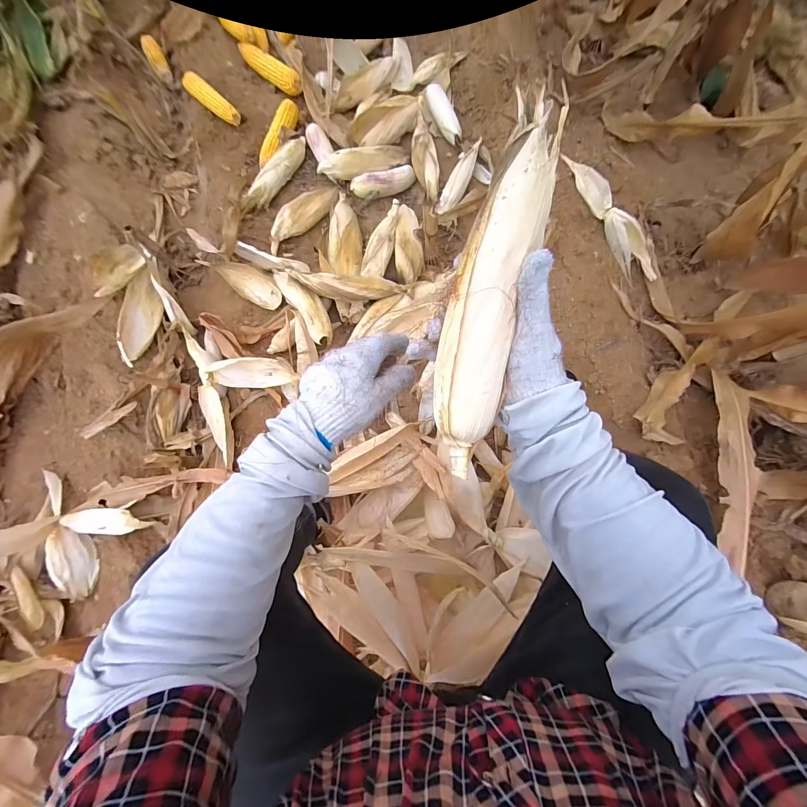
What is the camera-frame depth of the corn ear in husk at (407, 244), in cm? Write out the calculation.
Edges: (404, 204), (411, 283)
Physical size parallel to the image plane ≈ 19.7 cm
Apparent size = √((411 - 404)² + (283 - 204)²) = 79 px
Focal length ≈ 350 px
Distance = focal length · physical size / apparent size = 350 · 19.7 / 79 = 87.3 cm
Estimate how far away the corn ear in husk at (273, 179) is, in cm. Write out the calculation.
Edges: (305, 139), (243, 211)
Physical size parallel to the image plane ≈ 25.6 cm
Apparent size = √((305 - 243)² + (211 - 139)²) = 95 px
Distance = focal length · physical size / apparent size = 350 · 25.6 / 95 = 94.3 cm
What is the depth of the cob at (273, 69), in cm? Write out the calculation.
Edges: (237, 45), (302, 90)
Physical size parallel to the image plane ≈ 22.8 cm
Apparent size = √((302 - 237)² + (90 - 45)²) = 79 px
Distance = focal length · physical size / apparent size = 350 · 22.8 / 79 = 101.0 cm
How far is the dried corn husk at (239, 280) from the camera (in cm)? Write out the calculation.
Edges: (202, 262), (280, 305)
Physical size parallel to the image plane ≈ 22.9 cm
Apparent size = √((280 - 202)² + (305 - 262)²) = 89 px
Distance = focal length · physical size / apparent size = 350 · 22.9 / 89 = 90.1 cm
